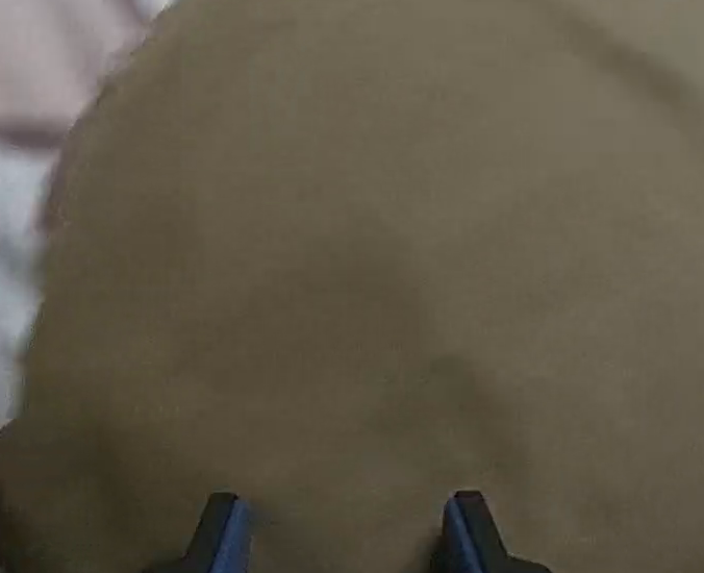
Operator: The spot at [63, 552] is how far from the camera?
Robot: 11.2 cm.
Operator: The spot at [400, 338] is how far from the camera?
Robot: 13.0 cm.
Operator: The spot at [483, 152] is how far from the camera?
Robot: 15.9 cm.
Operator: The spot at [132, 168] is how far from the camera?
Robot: 14.0 cm.
